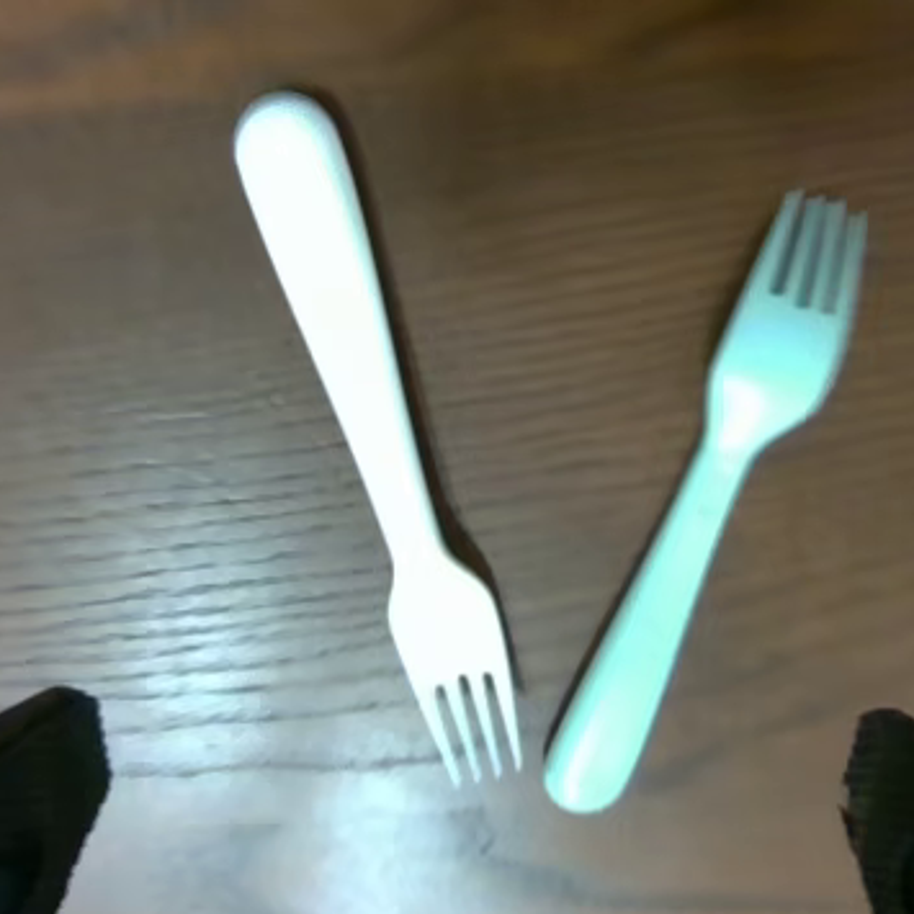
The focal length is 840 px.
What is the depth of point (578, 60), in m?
0.174
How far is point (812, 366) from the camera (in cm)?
18.0
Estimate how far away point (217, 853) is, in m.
0.225
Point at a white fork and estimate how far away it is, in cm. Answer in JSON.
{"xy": [289, 150], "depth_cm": 17.3}
